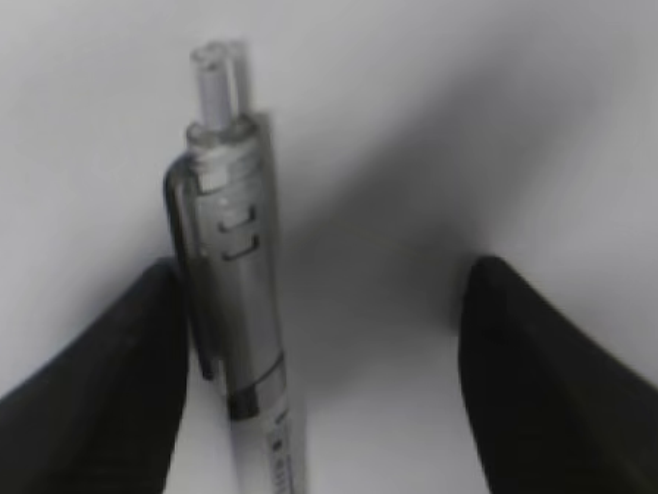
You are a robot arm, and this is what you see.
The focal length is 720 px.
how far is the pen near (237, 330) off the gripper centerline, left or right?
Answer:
My estimate is 1.4 cm left.
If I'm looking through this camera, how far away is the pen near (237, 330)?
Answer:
The pen near (237, 330) sits about 11.3 cm away.
